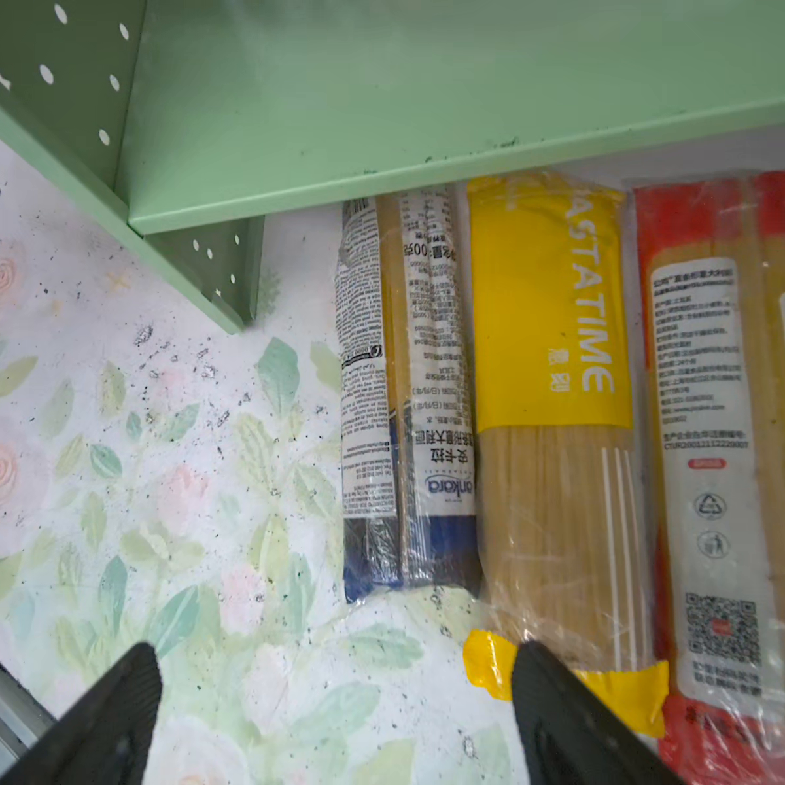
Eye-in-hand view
To line the yellow-banded pack @ (x=548, y=409) up vertically with the red pack @ (x=738, y=441) in the picture, must the yellow-banded pack @ (x=548, y=409) slide to the left?
1: no 2: yes

1

From the camera's view, the space between the yellow-banded pack @ (x=548, y=409) and the red pack @ (x=738, y=441) lies on which side of the red pack @ (x=738, y=441), left or right?
1: right 2: left

2

